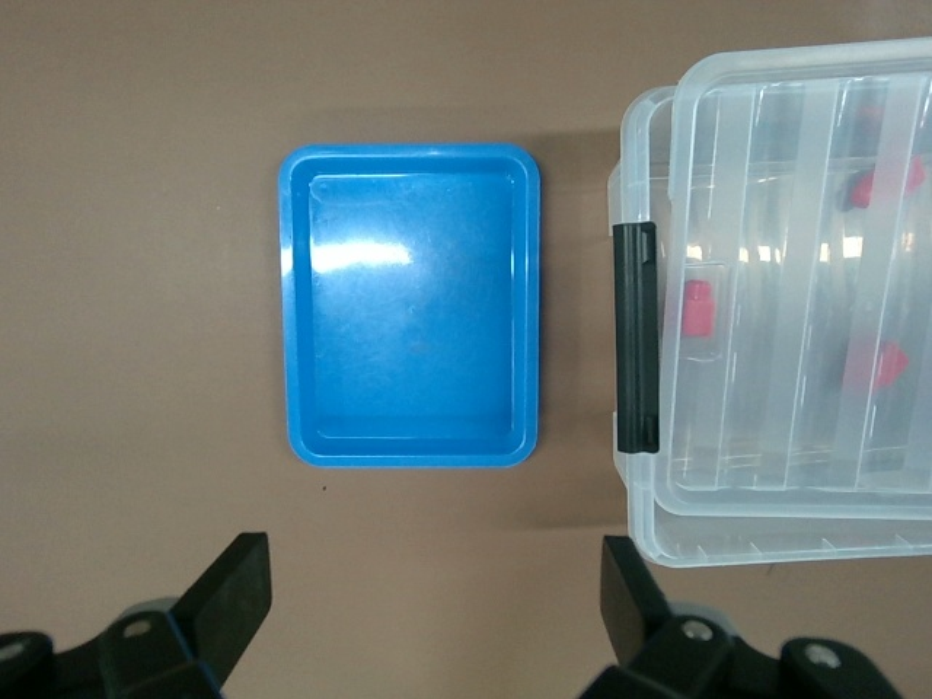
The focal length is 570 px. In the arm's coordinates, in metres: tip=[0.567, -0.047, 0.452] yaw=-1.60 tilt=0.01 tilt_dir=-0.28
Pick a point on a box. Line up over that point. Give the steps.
Box: pixel (771, 542)
Going straight down, the gripper lands at: (460, 380)
Gap right in the picture ~ 0.259 m
Gap up in the picture ~ -0.122 m
Picture right, in the arm's axes = (cos(yaw), sin(yaw)) = (cos(-1.60), sin(-1.60)) = (-0.029, -1.000)
Picture up, in the arm's axes = (-sin(yaw), cos(yaw)) = (1.000, -0.029)
Move = gap right * picture right + gap up * picture up = 0.259 * (-0.029, -1.000) + (-0.122) * (1.000, -0.029) = (-0.130, -0.255) m
New position = tip + move = (0.567, -0.047) + (-0.130, -0.255) = (0.437, -0.302) m
Length of the move = sqrt((-0.130)**2 + (-0.255)**2) = 0.286 m
Lined up already (within 0.02 m)? 0.286 >= 0.02, so no
